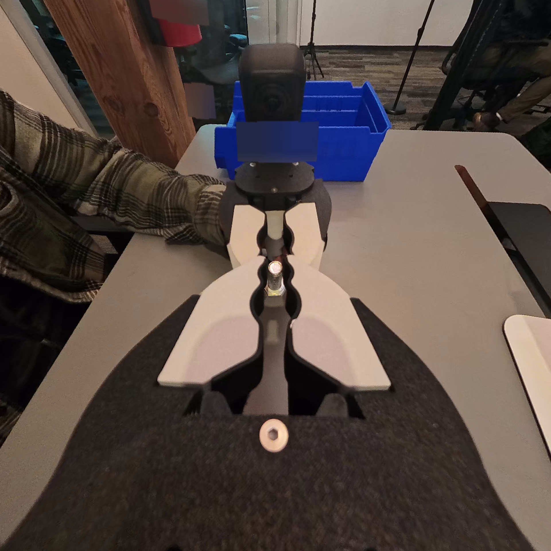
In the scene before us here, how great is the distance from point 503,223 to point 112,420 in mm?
540

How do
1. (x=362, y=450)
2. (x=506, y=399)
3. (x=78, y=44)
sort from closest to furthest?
(x=362, y=450) < (x=506, y=399) < (x=78, y=44)

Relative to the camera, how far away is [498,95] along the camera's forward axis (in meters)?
1.756

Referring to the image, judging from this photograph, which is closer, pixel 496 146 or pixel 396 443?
pixel 396 443

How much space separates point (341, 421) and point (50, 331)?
0.422 m

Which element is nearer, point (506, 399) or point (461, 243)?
point (506, 399)

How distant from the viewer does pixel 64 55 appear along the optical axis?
2286 millimetres

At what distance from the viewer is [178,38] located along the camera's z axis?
1.718 ft

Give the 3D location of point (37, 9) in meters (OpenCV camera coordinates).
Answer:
(-2.464, -2.755, 2.392)

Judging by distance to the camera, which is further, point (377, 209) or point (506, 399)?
point (377, 209)

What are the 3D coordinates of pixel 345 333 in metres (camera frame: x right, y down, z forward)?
(0.024, 0.020, 0.079)

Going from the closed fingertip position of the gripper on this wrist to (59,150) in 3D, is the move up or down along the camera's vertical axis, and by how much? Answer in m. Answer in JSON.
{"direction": "up", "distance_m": 0.164}

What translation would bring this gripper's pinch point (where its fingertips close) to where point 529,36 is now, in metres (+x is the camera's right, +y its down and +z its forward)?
(1.536, -1.438, 1.255)

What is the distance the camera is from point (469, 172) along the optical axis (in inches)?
18.35

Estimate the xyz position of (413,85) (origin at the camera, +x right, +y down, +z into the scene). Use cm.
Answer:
(168.2, -232.3, 282.5)

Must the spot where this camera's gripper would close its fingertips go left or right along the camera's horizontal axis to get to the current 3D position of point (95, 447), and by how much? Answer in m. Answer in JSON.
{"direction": "left", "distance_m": 0.039}

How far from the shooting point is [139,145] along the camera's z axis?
0.687 meters

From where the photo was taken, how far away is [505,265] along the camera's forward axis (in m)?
0.332

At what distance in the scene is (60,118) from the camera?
1.667m

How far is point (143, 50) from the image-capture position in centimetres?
52.7

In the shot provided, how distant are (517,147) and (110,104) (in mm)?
993

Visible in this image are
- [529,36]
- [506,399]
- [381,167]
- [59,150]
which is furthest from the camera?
[529,36]

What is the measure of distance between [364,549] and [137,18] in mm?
817

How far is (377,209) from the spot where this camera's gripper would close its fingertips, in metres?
0.337

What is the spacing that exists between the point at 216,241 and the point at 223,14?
2.760m

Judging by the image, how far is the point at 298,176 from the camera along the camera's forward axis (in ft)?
0.681

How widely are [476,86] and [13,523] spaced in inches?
106.98
